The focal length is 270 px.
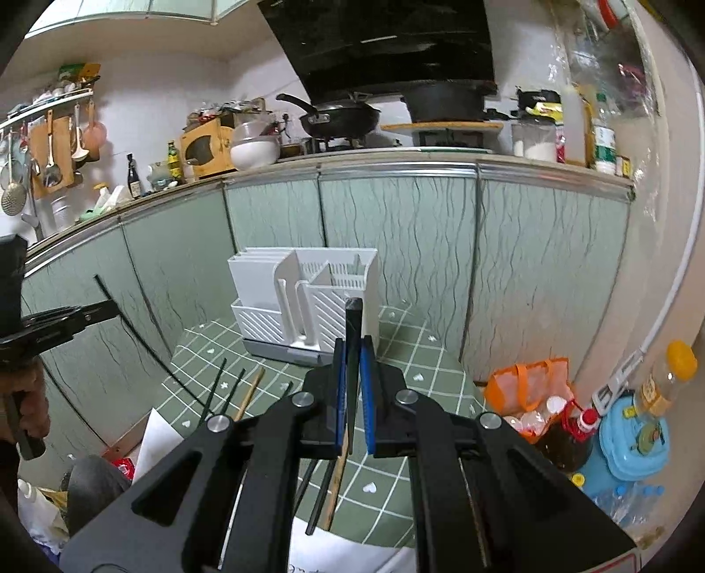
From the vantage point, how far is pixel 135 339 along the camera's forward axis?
68.1 centimetres

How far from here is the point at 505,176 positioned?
1.707 feet

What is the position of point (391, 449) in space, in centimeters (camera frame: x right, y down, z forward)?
(1.2, 4.8, 6.7)

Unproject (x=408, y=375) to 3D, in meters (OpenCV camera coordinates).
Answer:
(0.095, 0.152, 0.414)

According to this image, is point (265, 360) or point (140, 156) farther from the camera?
point (140, 156)

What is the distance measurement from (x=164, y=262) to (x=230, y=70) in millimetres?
1478

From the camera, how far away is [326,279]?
1.391ft

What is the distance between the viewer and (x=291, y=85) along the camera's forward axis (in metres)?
1.210

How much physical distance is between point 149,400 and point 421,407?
1.068 metres

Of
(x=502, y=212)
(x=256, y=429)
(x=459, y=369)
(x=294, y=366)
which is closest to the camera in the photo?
(x=256, y=429)

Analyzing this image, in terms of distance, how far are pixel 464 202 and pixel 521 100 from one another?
0.562 metres

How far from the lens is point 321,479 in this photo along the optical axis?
0.861 ft

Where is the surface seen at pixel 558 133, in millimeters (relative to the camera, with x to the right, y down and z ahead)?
(540, -384, 463)

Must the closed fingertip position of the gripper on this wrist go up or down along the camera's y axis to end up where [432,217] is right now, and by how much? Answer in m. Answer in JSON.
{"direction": "up", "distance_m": 0.202}

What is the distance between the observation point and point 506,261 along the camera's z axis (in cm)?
60.4

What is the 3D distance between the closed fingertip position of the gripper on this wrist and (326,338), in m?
0.286

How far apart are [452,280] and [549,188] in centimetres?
36.4

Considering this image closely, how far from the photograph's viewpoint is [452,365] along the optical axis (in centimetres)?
41.9

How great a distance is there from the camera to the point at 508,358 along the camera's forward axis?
71.0cm

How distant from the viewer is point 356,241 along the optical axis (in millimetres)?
799

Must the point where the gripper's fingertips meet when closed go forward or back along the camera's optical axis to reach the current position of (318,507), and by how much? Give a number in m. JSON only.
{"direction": "forward", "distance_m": 0.098}

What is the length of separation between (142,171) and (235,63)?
971mm

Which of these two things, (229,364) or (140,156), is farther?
(140,156)

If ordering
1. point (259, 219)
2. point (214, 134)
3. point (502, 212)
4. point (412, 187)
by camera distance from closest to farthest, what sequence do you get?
point (502, 212) < point (412, 187) < point (259, 219) < point (214, 134)

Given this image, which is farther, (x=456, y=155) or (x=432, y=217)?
(x=432, y=217)

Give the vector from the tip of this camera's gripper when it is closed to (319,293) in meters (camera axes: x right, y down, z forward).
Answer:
(-0.043, -0.021, 0.238)

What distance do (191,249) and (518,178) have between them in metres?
1.047
